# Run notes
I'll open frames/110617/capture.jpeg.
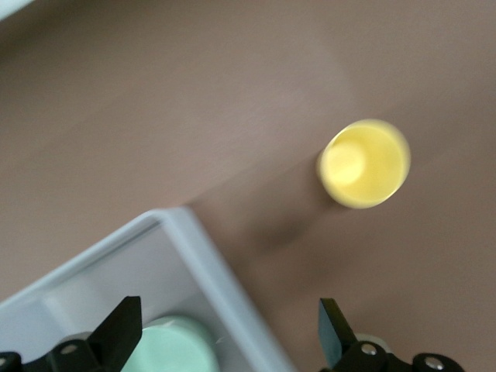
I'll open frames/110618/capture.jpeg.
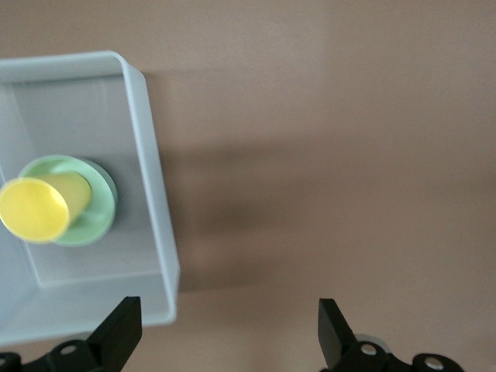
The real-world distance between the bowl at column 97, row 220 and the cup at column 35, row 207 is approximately 9.1 cm.
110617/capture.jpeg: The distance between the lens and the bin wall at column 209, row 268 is 29.1 cm.
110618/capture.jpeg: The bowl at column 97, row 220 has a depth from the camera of 39.9 cm.
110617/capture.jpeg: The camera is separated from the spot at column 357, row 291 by 37.0 cm.
